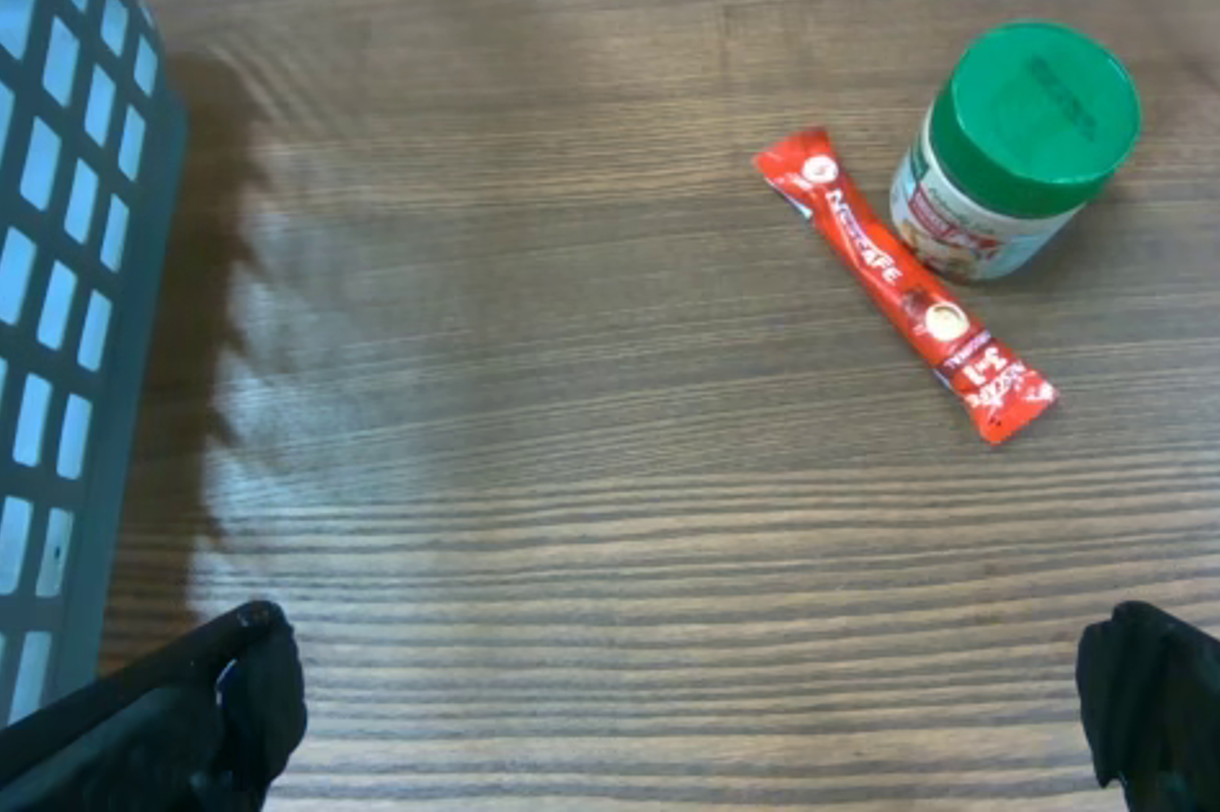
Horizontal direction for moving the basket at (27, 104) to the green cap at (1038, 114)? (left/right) right
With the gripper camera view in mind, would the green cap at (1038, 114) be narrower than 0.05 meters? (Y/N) N.
